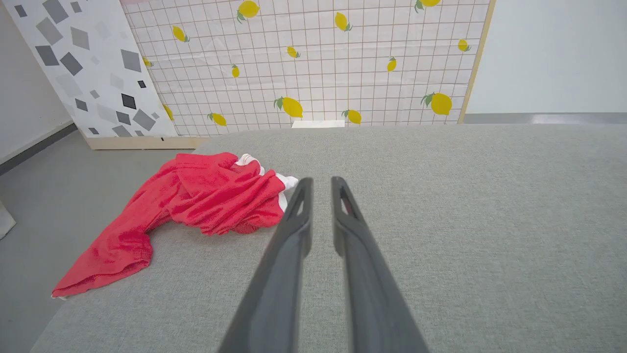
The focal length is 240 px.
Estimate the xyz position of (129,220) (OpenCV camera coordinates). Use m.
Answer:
(-0.235, 0.068, 0.309)

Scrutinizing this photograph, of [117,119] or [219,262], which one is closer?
[219,262]

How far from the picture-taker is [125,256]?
0.28 m

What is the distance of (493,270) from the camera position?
0.744 feet

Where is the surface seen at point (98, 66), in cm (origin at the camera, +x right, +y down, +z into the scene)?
(-88.1, -42.1, 97.4)

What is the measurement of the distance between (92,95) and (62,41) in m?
0.23

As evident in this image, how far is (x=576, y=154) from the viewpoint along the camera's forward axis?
35.2 cm

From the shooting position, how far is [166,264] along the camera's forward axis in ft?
0.91

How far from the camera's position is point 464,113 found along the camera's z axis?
93.6cm

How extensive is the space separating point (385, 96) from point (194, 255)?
86.9 cm

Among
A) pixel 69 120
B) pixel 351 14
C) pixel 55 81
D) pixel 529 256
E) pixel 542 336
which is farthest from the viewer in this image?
pixel 69 120

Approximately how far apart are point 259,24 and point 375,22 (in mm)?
398

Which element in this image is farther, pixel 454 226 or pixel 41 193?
pixel 41 193

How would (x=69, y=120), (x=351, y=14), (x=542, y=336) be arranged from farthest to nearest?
(x=69, y=120) → (x=351, y=14) → (x=542, y=336)

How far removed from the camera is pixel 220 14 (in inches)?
32.51

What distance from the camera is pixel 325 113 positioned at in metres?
1.01

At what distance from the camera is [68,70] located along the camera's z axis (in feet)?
3.26

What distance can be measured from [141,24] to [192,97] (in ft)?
0.99

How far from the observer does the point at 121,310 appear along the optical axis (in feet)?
0.80

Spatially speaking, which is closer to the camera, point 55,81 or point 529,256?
point 529,256

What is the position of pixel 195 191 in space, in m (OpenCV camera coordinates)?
(-0.133, 0.027, 0.279)

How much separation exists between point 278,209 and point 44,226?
1151mm

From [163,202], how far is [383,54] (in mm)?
831
